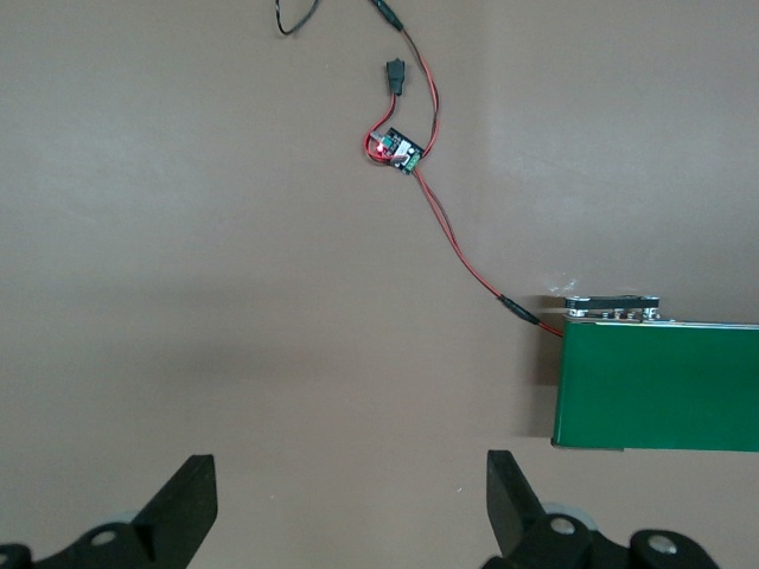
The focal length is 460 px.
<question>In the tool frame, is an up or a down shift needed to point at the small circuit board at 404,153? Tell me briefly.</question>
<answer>Move up.</answer>
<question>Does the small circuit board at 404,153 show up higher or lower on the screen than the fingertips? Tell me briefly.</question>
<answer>In the photo, the small circuit board at 404,153 appears higher than the fingertips.</answer>
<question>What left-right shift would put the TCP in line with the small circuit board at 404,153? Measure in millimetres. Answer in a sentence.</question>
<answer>The off-center distance of the small circuit board at 404,153 from the gripper centerline is 35 mm right.</answer>
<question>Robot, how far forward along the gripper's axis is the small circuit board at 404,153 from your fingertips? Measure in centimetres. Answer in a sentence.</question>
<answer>The forward distance from the fingertips along the gripper's axis to the small circuit board at 404,153 is 39.5 cm.</answer>
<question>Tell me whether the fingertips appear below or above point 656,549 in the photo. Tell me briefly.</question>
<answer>In the photo, the fingertips are above point 656,549.</answer>
